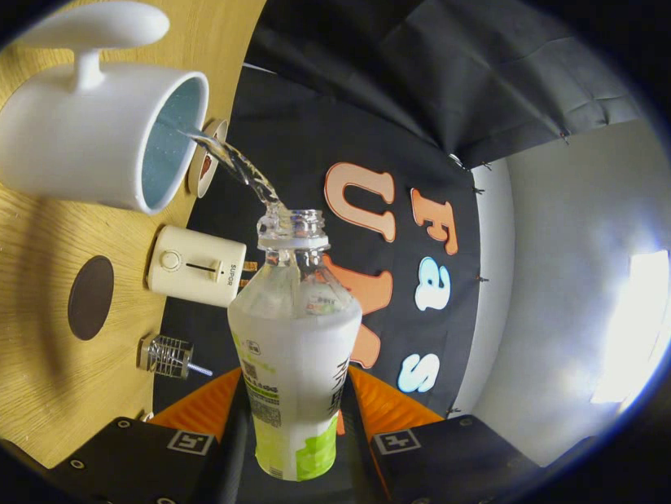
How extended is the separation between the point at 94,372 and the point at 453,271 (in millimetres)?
1267

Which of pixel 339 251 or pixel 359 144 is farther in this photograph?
pixel 359 144

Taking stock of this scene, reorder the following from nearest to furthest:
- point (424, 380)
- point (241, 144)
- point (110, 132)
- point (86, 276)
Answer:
point (110, 132) → point (86, 276) → point (241, 144) → point (424, 380)

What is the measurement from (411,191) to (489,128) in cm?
72.4

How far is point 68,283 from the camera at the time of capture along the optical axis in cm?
13.2

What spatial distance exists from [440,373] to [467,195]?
1130mm

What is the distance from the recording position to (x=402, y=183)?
1071 mm

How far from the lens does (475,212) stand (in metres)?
1.458

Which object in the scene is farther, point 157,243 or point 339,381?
point 157,243

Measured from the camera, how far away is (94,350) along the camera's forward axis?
182 millimetres

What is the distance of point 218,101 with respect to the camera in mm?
438

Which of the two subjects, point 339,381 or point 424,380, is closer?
point 339,381

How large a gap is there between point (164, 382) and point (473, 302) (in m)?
1.370

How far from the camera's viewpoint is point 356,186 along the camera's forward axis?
3.024 feet

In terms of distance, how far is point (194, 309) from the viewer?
0.570 m

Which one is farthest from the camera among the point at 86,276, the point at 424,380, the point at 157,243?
the point at 424,380

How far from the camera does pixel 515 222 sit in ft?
8.115

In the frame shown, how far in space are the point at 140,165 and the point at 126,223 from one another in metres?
0.248

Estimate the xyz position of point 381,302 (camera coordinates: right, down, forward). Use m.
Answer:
(0.154, 0.189, 0.853)

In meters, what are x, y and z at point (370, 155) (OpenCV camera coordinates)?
(0.154, -0.445, 1.014)

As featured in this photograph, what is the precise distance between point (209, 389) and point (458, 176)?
166.9 centimetres

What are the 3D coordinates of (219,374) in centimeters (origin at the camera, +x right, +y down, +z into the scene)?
(-28.4, 36.1, 56.6)

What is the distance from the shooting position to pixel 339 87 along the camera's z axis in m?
0.923
